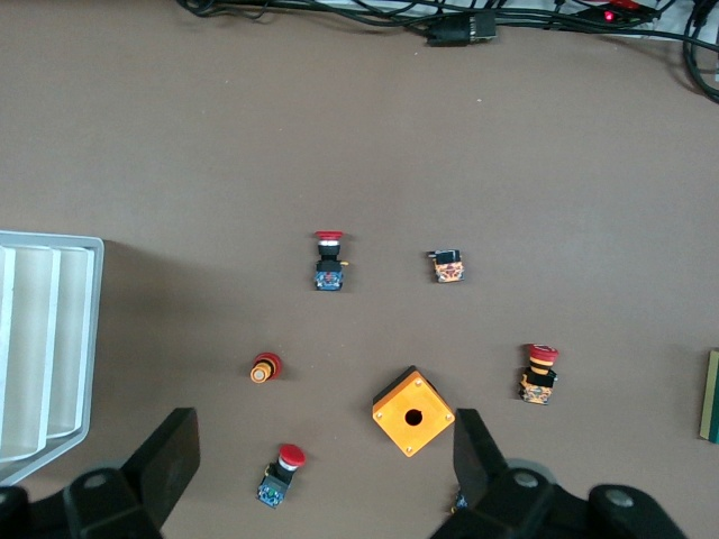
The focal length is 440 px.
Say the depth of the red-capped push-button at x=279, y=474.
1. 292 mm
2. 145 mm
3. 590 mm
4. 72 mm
3. 590 mm

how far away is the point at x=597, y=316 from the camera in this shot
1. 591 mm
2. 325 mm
1. 591 mm

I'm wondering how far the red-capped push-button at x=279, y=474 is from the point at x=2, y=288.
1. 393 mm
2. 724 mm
1. 393 mm

